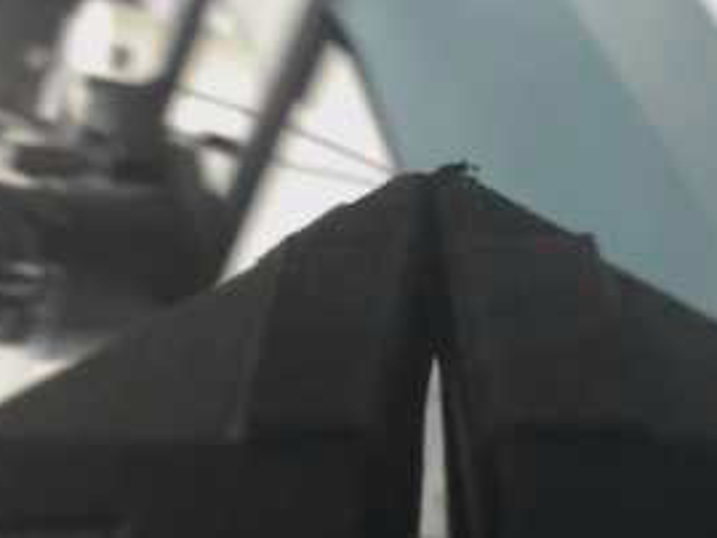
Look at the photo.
How far away from the viewer does the spot at (x=715, y=254) sit?
A. 318 millimetres B. 504 millimetres
B. 504 millimetres
How far away from the viewer does the spot at (x=555, y=206) sit?
A. 1111 millimetres B. 313 millimetres C. 590 millimetres D. 2094 millimetres
C. 590 millimetres
How far away from the viewer does the spot at (x=185, y=243) sit?
A. 417 millimetres B. 890 millimetres
B. 890 millimetres
